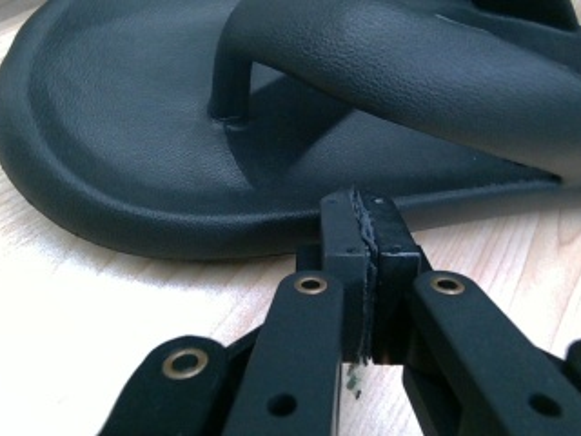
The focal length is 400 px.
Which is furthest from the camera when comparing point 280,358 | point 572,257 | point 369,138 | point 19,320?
point 572,257

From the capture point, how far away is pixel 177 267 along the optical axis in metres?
0.112

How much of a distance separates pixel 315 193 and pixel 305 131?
23 mm

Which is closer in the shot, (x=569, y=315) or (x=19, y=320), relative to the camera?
(x=19, y=320)

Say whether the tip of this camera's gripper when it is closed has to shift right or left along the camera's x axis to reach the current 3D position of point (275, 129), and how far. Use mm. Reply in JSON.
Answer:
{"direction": "left", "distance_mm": 21}

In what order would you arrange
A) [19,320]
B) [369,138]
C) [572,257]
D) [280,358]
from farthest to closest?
1. [572,257]
2. [369,138]
3. [19,320]
4. [280,358]

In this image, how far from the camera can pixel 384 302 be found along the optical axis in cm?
7.8

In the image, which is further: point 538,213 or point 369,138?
point 538,213

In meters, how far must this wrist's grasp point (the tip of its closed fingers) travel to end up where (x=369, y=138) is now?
0.030

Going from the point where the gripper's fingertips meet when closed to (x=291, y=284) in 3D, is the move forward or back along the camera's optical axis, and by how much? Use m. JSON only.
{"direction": "back", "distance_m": 0.040}

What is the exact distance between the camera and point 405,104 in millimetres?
89

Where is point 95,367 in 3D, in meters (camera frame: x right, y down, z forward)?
(-0.047, 0.036, 0.097)

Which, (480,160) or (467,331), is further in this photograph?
(480,160)

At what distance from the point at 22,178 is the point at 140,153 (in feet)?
0.093

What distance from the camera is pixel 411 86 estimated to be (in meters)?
0.082

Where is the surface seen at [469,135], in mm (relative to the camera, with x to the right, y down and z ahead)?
(47, -21, 100)

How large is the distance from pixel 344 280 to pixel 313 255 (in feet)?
0.047

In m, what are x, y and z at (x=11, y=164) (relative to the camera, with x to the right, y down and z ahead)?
(-0.070, -0.013, 0.103)

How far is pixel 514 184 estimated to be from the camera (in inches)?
5.17

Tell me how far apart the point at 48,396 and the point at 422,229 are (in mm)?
112

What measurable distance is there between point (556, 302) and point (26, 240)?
17.2 cm

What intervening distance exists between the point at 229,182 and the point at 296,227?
0.021m

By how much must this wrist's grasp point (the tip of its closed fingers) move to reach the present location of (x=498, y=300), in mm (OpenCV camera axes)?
(56, 27, 23)

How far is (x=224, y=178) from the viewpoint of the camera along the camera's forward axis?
10.3 centimetres

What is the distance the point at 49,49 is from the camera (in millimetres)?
118

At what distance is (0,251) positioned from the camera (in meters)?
0.104

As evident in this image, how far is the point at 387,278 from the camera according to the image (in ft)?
0.251
